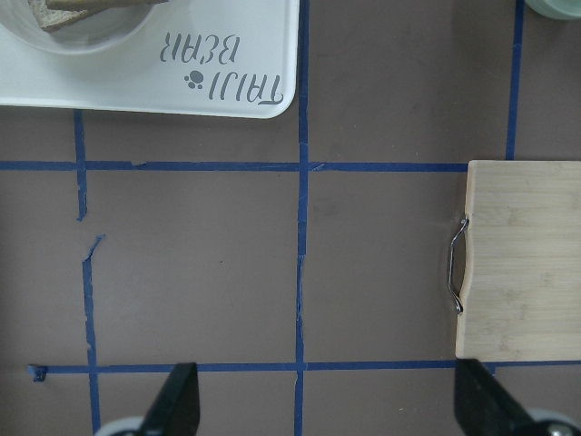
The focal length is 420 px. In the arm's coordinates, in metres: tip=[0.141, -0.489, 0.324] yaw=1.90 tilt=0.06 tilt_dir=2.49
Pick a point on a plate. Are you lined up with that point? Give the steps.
Plate: at (107, 27)
Going straight down, the gripper lands at: (290, 246)
Error right in the picture ≈ -0.184 m
Error up in the picture ≈ 0.237 m
Picture right, in the arm's axes = (cos(yaw), sin(yaw)) = (cos(1.90), sin(1.90)) = (-0.323, 0.946)
Picture up, in the arm's axes = (-sin(yaw), cos(yaw)) = (-0.946, -0.323)
Move = error right × picture right + error up × picture up = -0.184 × (-0.323, 0.946) + 0.237 × (-0.946, -0.323) = (-0.165, -0.251) m
Target = tip + move = (0.141, -0.489) + (-0.165, -0.251) = (-0.024, -0.740) m
Distance to move = √((-0.165)² + (-0.251)²) = 0.300 m
Lined up (within 0.02 m)? 0.300 ≥ 0.02, so no
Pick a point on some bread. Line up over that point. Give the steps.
Bread: at (51, 20)
Going straight down, the gripper lands at: (290, 246)
Error right in the picture ≈ -0.233 m
Error up in the picture ≈ 0.239 m
Picture right, in the arm's axes = (cos(yaw), sin(yaw)) = (cos(1.90), sin(1.90)) = (-0.323, 0.946)
Picture up, in the arm's axes = (-sin(yaw), cos(yaw)) = (-0.946, -0.323)
Move = error right × picture right + error up × picture up = -0.233 × (-0.323, 0.946) + 0.239 × (-0.946, -0.323) = (-0.151, -0.298) m
Target = tip + move = (0.141, -0.489) + (-0.151, -0.298) = (-0.010, -0.787) m
Distance to move = √((-0.151)² + (-0.298)²) = 0.334 m
Already lined up (within 0.02 m)? 0.334 ≥ 0.02, so no
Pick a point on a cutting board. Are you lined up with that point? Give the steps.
Cutting board: at (521, 285)
Going straight down, the gripper lands at: (290, 246)
Error right in the picture ≈ 0.265 m
Error up in the picture ≈ -0.051 m
Picture right, in the arm's axes = (cos(yaw), sin(yaw)) = (cos(1.90), sin(1.90)) = (-0.323, 0.946)
Picture up, in the arm's axes = (-sin(yaw), cos(yaw)) = (-0.946, -0.323)
Move = error right × picture right + error up × picture up = 0.265 × (-0.323, 0.946) + (-0.051) × (-0.946, -0.323) = (-0.037, 0.267) m
Target = tip + move = (0.141, -0.489) + (-0.037, 0.267) = (0.104, -0.222) m
Distance to move = √((-0.037)² + 0.267²) = 0.270 m
Lined up (within 0.02 m)? 0.270 ≥ 0.02, so no
